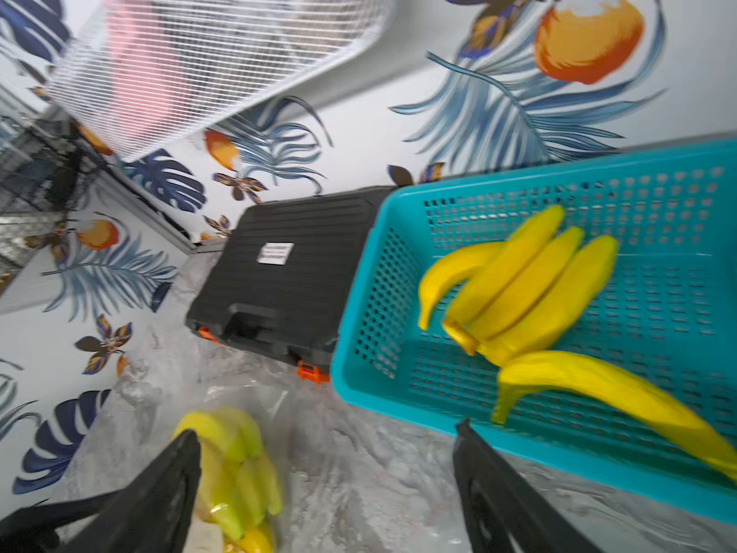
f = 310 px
I want to know how far pixel x=93, y=92 is from pixel x=688, y=235. [millimetres] Return JSON.
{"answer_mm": 651}

Work out how far pixel x=682, y=420 is from the camera's viewpoint. [millimetres] Return JSON.
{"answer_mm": 239}

I'd like the distance from the camera to the teal basket located at x=378, y=287. [millimetres] Return JSON.
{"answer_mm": 383}

Pixel x=277, y=382 or the single banana located at x=617, y=393: which one is farther away from the camera? Return JSON.
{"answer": "pixel x=277, y=382"}

Give me the depth of pixel x=98, y=42. [millimetres] Return JSON.
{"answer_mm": 284}

checking depth order, pixel x=688, y=235 or pixel x=286, y=401 nearer the camera? Return JSON.
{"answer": "pixel x=688, y=235"}

Which of pixel x=159, y=348 or pixel x=93, y=92 is the shorter distance from the camera? Return JSON.
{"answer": "pixel x=93, y=92"}

